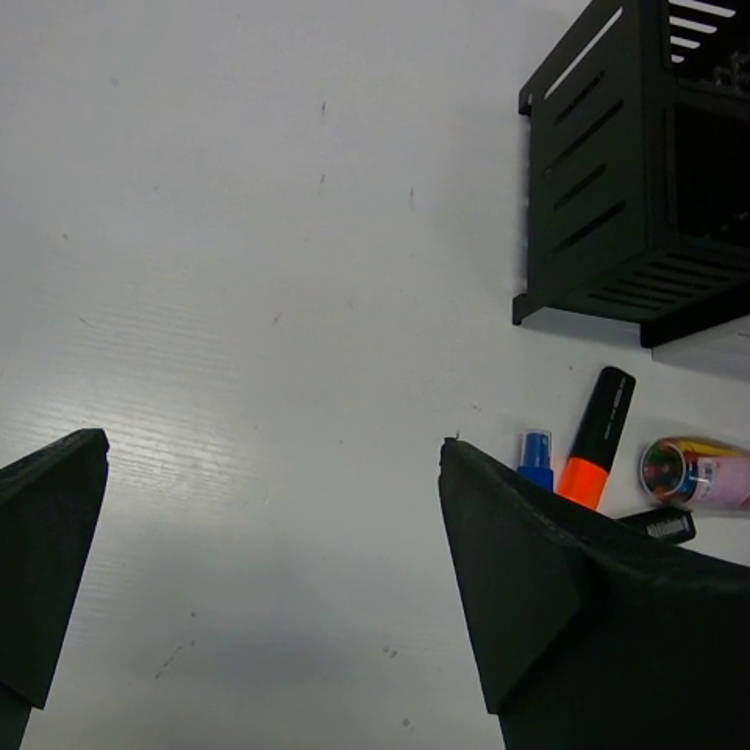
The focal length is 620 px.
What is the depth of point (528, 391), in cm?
41.0
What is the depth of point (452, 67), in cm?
45.4
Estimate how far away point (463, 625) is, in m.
0.370
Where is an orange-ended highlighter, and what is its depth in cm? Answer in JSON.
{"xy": [594, 449], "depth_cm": 39.4}
